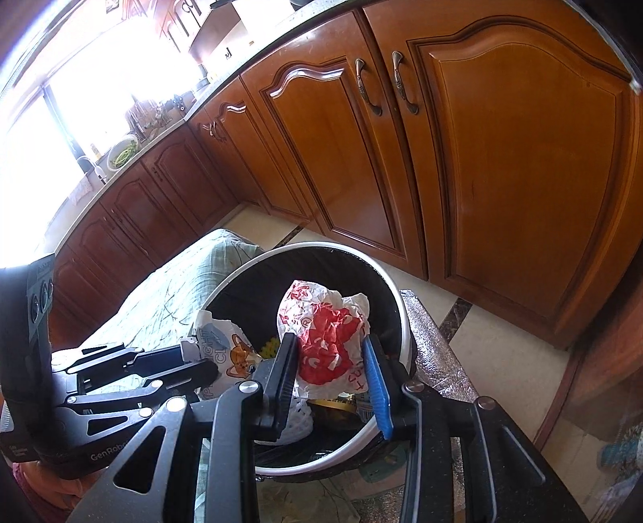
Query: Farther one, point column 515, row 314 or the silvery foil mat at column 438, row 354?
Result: Point column 515, row 314
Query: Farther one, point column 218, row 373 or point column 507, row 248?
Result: Point column 507, row 248
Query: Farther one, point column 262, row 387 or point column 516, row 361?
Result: Point column 516, row 361
